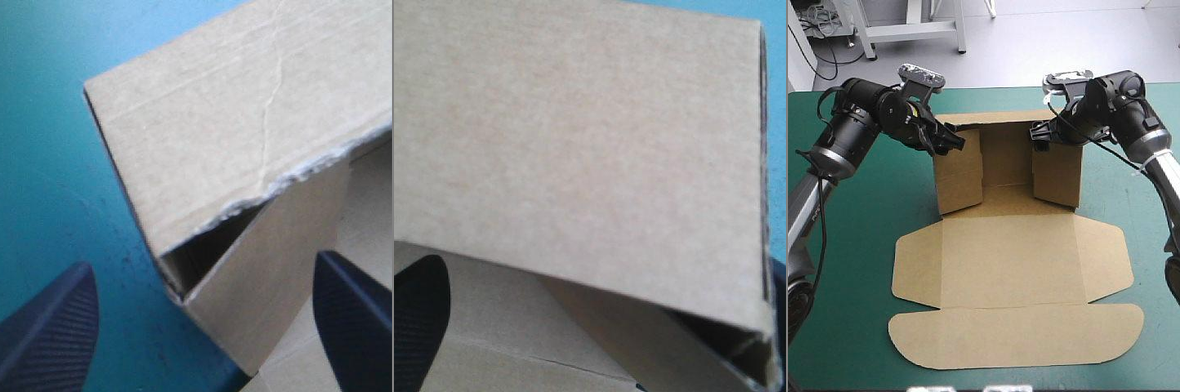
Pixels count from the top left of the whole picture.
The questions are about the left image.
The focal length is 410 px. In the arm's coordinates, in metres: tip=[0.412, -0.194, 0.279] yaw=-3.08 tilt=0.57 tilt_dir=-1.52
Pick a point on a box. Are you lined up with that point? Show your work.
Box: pixel (270, 124)
Where the gripper would land: (204, 285)
Gap right in the image ≈ 0.023 m
Gap up in the image ≈ 0.051 m
Image right, in the arm's axes = (cos(yaw), sin(yaw)) = (cos(-3.08), sin(-3.08)) = (-0.998, -0.062)
Image up, in the arm's axes = (-sin(yaw), cos(yaw)) = (0.062, -0.998)
Move = gap right * image right + gap up * image up = 0.023 * (-0.998, -0.062) + 0.051 * (0.062, -0.998) = (-0.020, -0.052) m
New position = tip + move = (0.412, -0.194) + (-0.020, -0.052) = (0.392, -0.246) m
Distance to move = sqrt((-0.020)^2 + (-0.052)^2) = 0.056 m
Lined up (within 0.02 m)? 0.056 >= 0.02, so no
